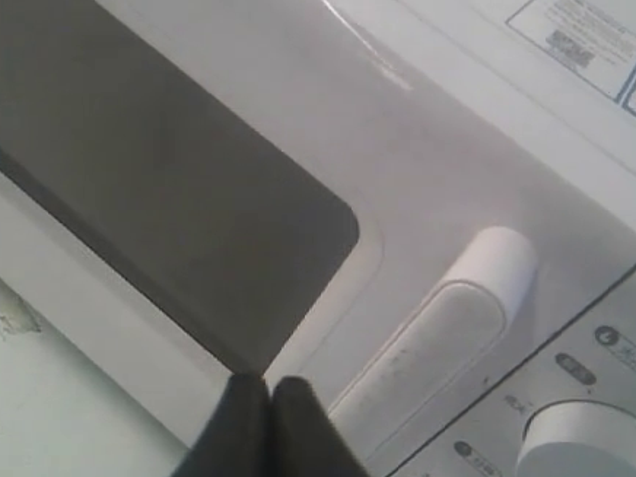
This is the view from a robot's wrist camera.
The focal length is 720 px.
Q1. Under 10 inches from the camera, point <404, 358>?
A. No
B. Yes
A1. B

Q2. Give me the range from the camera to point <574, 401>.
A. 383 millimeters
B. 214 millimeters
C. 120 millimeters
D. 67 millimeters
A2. B

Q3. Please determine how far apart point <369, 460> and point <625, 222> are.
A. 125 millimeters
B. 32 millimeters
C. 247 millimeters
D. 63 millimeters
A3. A

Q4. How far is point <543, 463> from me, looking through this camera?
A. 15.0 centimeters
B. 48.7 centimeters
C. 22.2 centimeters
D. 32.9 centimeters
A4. C

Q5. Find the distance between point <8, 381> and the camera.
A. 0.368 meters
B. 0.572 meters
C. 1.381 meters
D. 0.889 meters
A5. A

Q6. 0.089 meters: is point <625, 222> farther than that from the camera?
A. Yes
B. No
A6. A

